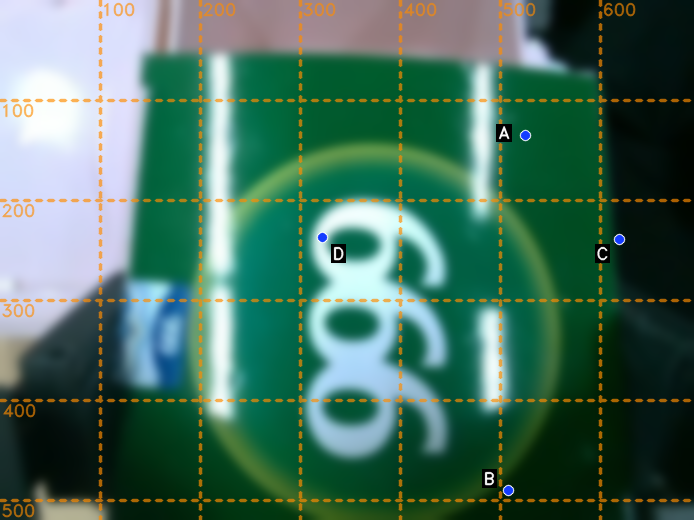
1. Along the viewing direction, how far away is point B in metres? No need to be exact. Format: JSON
{"estimate_m": 0.07}
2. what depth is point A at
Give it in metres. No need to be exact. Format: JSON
{"estimate_m": 0.08}
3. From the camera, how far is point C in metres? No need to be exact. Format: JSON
{"estimate_m": 0.33}
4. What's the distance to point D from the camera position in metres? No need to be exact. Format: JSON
{"estimate_m": 0.07}
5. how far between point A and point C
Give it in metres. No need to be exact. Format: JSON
{"estimate_m": 0.30}
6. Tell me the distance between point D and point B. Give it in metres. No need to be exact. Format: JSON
{"estimate_m": 0.05}
